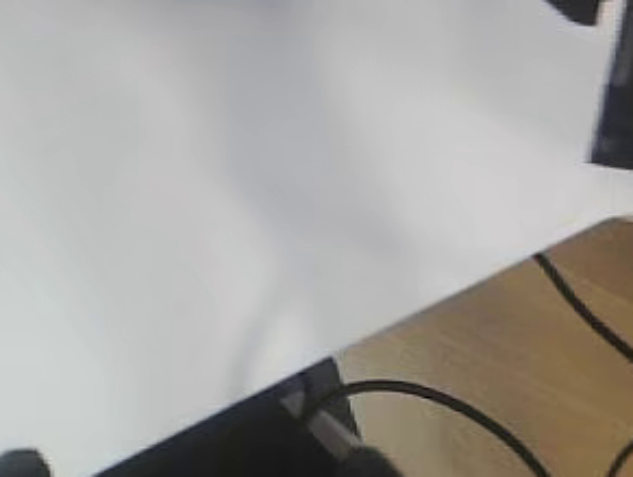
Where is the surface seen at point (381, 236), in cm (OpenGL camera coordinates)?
(2.3, 0.1, -39.4)

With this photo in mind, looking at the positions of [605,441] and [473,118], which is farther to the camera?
[605,441]

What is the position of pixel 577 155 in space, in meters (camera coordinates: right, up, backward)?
(0.101, 0.032, -0.437)

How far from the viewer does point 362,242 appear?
1.279 ft

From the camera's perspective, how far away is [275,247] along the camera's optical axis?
37.2 centimetres

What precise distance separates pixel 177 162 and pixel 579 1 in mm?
179

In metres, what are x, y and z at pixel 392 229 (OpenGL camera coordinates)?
(0.027, 0.003, -0.396)

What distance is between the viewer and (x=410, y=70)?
399 millimetres

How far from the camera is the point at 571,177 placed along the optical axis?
0.44m

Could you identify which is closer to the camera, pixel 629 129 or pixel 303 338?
pixel 629 129

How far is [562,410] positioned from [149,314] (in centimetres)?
111.1

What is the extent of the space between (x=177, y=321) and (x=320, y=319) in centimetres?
5.5

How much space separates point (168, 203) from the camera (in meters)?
0.35

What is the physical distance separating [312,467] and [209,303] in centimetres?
39.6

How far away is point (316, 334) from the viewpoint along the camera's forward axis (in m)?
0.38

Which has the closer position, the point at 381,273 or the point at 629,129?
the point at 629,129

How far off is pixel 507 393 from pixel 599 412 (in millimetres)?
143

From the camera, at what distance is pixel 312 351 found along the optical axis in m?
0.38

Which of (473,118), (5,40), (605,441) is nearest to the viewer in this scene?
(5,40)

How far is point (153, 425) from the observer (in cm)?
35.0

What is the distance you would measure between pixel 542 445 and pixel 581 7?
1.23 meters

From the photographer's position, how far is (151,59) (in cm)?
34.9

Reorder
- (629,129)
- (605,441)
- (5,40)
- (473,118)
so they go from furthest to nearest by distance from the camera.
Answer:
(605,441)
(473,118)
(5,40)
(629,129)
